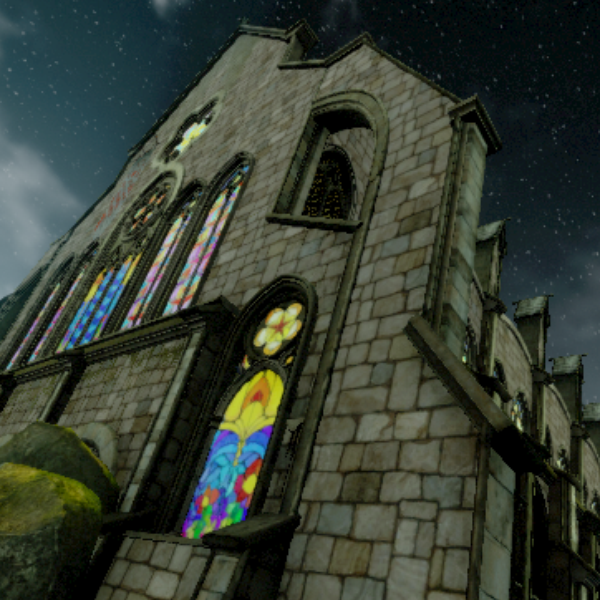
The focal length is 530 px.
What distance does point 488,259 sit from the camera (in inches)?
960

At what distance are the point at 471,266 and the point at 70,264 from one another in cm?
2022

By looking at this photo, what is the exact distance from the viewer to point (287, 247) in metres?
11.7

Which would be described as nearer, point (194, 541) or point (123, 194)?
point (194, 541)

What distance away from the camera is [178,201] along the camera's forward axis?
18.6 metres

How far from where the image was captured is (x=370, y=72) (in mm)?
14304

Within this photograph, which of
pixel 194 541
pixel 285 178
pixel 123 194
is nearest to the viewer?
pixel 194 541

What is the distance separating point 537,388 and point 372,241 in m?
19.8

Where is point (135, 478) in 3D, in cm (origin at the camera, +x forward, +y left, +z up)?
(900, 293, -316)

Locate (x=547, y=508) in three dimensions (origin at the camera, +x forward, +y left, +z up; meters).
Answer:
(16.31, -7.73, -6.53)

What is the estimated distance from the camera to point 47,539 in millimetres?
6203

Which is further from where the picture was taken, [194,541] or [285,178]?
[285,178]

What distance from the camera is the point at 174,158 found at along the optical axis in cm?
2322

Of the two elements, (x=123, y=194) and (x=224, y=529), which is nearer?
(x=224, y=529)

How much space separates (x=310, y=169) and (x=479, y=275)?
41.1ft

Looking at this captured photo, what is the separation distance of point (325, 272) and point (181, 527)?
5.29 meters

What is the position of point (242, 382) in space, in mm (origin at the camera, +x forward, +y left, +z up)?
(9987, 1100, -1587)

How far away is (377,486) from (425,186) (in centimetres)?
553

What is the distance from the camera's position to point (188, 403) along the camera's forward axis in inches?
387

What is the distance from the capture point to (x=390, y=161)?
11.0 m

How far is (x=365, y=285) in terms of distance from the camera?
9.02 metres

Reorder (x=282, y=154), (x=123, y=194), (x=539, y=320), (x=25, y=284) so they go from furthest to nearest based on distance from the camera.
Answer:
(x=539, y=320) → (x=25, y=284) → (x=123, y=194) → (x=282, y=154)

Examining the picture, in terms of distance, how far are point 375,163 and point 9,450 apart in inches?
353
